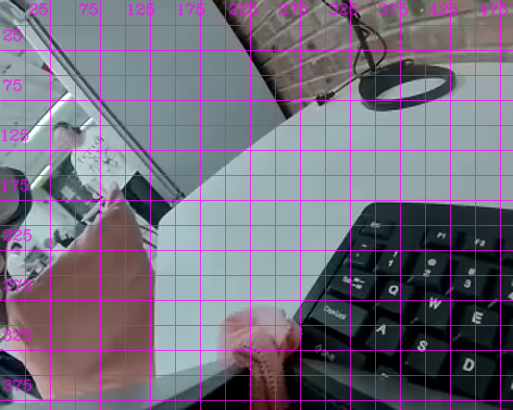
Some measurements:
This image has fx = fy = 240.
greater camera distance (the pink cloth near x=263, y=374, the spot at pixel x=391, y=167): spot at pixel x=391, y=167
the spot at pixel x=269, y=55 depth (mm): 795
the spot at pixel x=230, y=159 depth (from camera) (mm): 856
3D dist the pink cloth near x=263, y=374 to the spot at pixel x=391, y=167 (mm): 198
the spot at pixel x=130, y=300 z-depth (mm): 443
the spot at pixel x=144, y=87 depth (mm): 692
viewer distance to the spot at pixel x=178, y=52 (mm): 698
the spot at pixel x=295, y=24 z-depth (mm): 592
